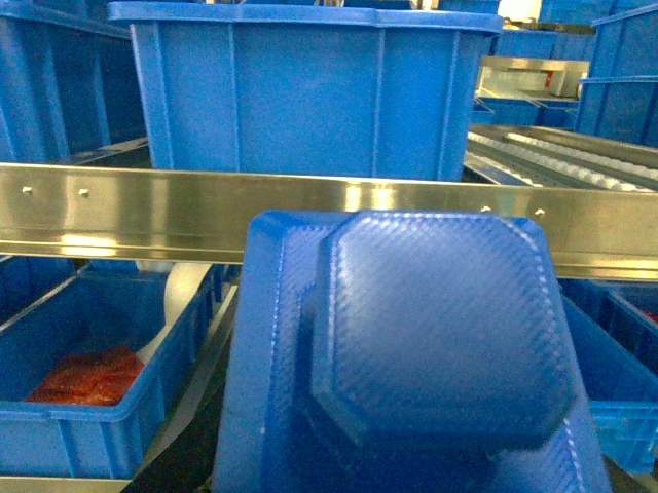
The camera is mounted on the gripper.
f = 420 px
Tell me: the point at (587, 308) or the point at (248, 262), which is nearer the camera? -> The point at (248, 262).
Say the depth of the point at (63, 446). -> About 64.6 centimeters.
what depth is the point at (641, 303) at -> About 113.2 centimeters.
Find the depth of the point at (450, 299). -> About 6.4 centimeters.
